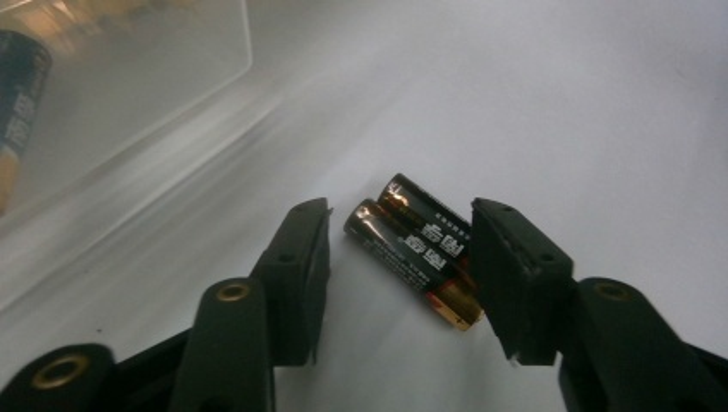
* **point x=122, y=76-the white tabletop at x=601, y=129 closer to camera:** Point x=122, y=76
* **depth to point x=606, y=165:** 157 millimetres
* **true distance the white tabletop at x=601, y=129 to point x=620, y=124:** 12 millimetres
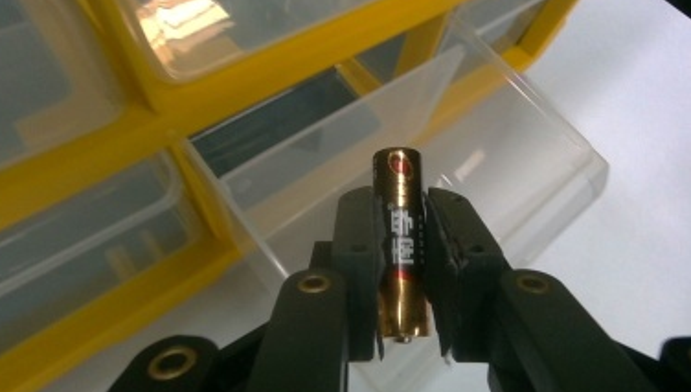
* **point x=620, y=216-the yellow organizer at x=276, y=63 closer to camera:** The yellow organizer at x=276, y=63
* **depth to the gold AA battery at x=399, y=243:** 91 millimetres
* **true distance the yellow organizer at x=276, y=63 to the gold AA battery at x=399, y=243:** 69 millimetres
